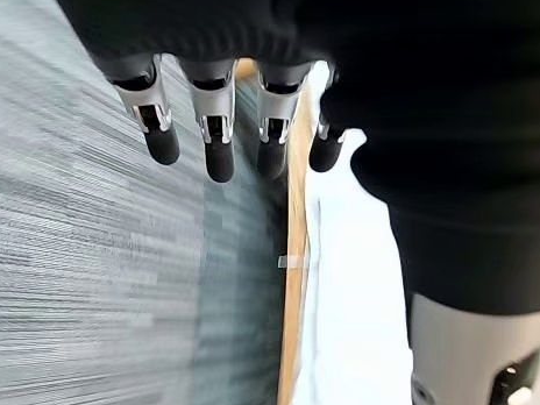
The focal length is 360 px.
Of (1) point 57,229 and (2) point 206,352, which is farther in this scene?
(2) point 206,352

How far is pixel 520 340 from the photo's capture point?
7.8 cm

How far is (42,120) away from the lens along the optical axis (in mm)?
634

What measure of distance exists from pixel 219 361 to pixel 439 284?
0.97 m

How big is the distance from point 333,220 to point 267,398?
27.26 inches

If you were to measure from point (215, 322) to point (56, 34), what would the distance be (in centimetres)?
69.7

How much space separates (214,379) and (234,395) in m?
0.11

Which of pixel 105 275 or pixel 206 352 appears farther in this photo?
pixel 206 352

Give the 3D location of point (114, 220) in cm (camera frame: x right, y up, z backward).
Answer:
(-30.5, -3.7, -72.5)

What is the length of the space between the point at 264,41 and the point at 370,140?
0.03 m

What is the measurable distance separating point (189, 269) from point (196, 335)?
0.17 m

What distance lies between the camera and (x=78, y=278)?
649mm

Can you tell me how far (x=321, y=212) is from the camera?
2.647ft

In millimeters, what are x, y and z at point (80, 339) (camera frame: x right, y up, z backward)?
(-341, -246, -638)

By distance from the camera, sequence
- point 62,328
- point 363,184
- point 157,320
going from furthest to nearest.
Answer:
point 157,320 > point 62,328 > point 363,184

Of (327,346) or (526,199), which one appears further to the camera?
(327,346)

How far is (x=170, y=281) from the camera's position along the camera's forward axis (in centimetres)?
82.7

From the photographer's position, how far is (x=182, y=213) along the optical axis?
0.88 m

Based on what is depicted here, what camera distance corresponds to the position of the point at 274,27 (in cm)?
7.3

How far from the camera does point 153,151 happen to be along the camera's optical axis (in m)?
0.17

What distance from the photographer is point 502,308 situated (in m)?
0.07

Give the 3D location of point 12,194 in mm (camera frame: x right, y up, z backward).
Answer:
(-397, 10, -578)

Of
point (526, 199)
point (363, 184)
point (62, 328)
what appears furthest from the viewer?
point (62, 328)
